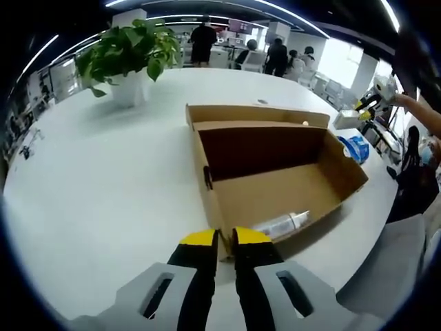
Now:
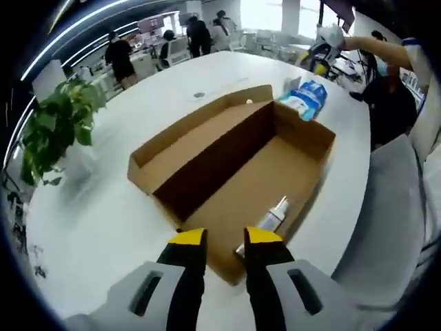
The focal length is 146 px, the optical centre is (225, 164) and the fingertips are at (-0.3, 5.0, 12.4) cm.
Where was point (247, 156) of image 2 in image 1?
[285, 164]
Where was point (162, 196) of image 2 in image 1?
[205, 143]
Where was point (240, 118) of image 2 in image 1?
[294, 125]
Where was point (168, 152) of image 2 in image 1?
[219, 122]
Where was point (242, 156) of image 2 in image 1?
[280, 161]
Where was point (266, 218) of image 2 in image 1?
[284, 220]
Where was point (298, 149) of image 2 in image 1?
[329, 183]
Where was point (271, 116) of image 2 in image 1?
[319, 142]
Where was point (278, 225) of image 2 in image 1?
[290, 231]
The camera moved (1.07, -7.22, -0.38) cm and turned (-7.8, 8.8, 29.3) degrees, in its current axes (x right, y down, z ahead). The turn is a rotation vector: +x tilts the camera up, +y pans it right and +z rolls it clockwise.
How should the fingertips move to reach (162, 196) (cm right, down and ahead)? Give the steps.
Same point in image 1: (205, 143)
Lens distortion: small
With the camera's turn undone = (205, 143) rotated by (7.8, -8.8, -29.3) degrees = (168, 141)
Shift in y = 141 - 196 = -55 px
Pixels from centre = 141 - 164 = -23 px
Depth = (focal length × move down - pixels from centre × move ahead) / shift = (146 × (-7.22) - (-23) × (-0.38)) / (-55) = (-1054.12 - 8.74) / (-55) = -1062.86 / (-55) = 19.3 cm
Right of the camera ≈ -9.1 cm
Down from the camera ≈ 4.7 cm
From the fingertips = (right, down, depth) - fingertips = (-9.1, 4.7, 19.3) - (-0.3, 5.0, 12.4) = (-8.8, -0.3, 6.9) cm
Would closing now pinch that exact spot? no
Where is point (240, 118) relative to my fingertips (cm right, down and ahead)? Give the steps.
Same point in image 1: (294, 125)
Lens distortion: too large to triangulate
Depth ≈ 25.7 cm
Right of the camera ≈ 2.8 cm
Down from the camera ≈ -8.4 cm
From the fingertips = (right, down, depth) - fingertips = (2.8, -8.4, 25.7) - (-0.3, 5.0, 12.4) = (3.1, -13.4, 13.3) cm
Would closing now pinch that exact spot? no
